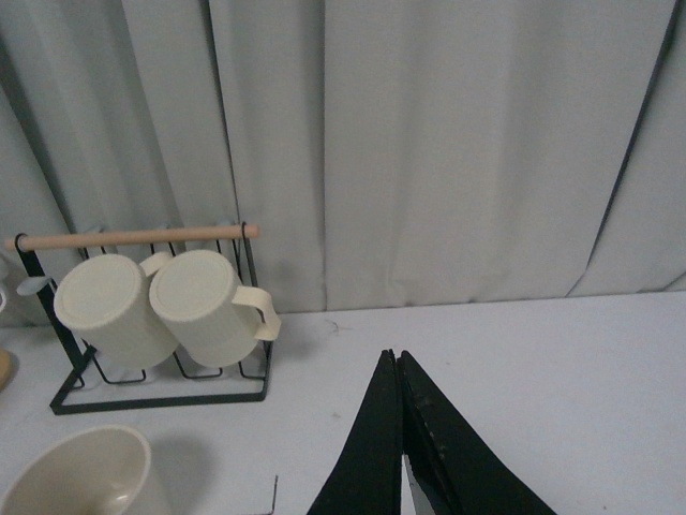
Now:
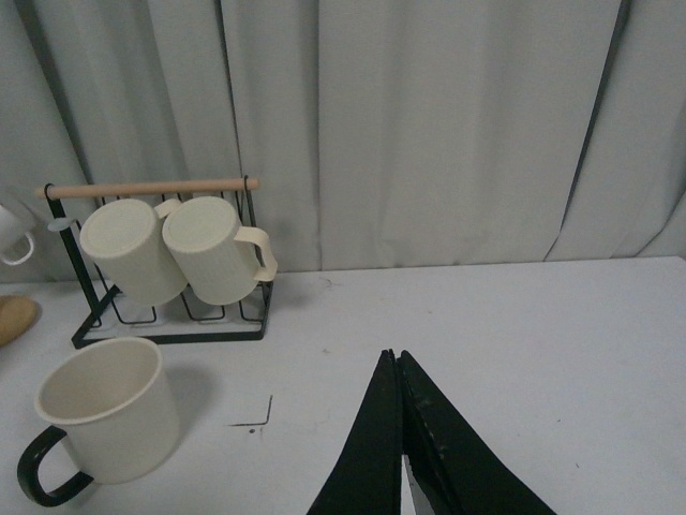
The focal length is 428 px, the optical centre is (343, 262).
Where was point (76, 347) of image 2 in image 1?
[56, 415]
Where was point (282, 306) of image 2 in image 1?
[285, 356]
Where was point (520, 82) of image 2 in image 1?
[549, 112]
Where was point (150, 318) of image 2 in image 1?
[139, 377]
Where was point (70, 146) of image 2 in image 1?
[45, 187]
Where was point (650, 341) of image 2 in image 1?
out of view
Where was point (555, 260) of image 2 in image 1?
[580, 295]
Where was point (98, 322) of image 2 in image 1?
[80, 382]
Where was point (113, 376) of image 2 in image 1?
[94, 467]
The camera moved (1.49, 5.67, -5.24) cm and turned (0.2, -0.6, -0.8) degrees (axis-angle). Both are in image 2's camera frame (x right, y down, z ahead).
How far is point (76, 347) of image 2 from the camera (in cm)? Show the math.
In image 1: (56, 415)
Lens distortion: small
Corrected for the turn = (56, 415) rotated by (-0.2, 0.6, 0.8) degrees = (60, 412)
Shift in y = 412 - 347 = 65 px
Pixels from centre = 412 - 262 = 150 px
Depth = (focal length × move down - pixels from centre × move ahead) / shift = (428 × 5.67 - 150 × (-5.24)) / 65 = (2426.76 - (-786)) / 65 = 3212.76 / 65 = 49.4 cm
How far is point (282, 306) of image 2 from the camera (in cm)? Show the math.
In image 1: (285, 356)
Lens distortion: small
Corrected for the turn = (285, 356) rotated by (-0.2, 0.6, 0.8) degrees = (288, 357)
Shift in y = 357 - 306 = 51 px
Pixels from centre = 357 - 262 = 95 px
Depth = (focal length × move down - pixels from centre × move ahead) / shift = (428 × 5.67 - 95 × (-5.24)) / 51 = (2426.76 - (-497.8)) / 51 = 2924.56 / 51 = 57.3 cm
